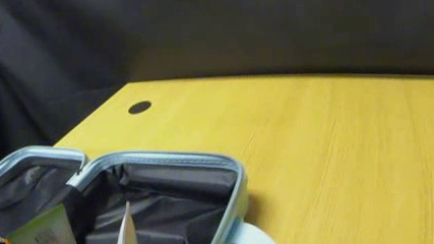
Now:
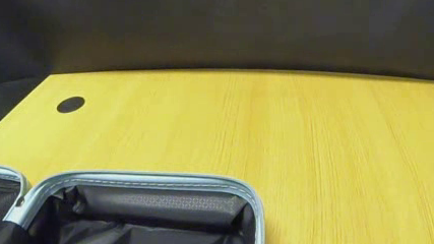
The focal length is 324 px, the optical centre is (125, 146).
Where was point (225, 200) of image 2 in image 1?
[224, 174]
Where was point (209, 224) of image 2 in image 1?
[212, 193]
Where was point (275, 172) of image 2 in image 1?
[288, 160]
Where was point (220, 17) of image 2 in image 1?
[259, 28]
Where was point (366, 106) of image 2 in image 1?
[393, 103]
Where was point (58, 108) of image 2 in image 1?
[129, 110]
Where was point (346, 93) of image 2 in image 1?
[377, 91]
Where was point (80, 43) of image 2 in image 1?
[148, 56]
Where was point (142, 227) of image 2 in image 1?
[169, 197]
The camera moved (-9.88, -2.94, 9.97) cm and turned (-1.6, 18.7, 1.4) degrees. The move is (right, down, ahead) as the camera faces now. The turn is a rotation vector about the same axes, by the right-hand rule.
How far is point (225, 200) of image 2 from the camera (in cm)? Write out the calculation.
Match in image 1: (224, 174)
Lens distortion: too large to triangulate
Depth by eye ≈ 27.6 cm
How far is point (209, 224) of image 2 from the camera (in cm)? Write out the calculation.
Match in image 1: (212, 193)
Lens distortion: too large to triangulate
Depth by eye ≈ 29.2 cm
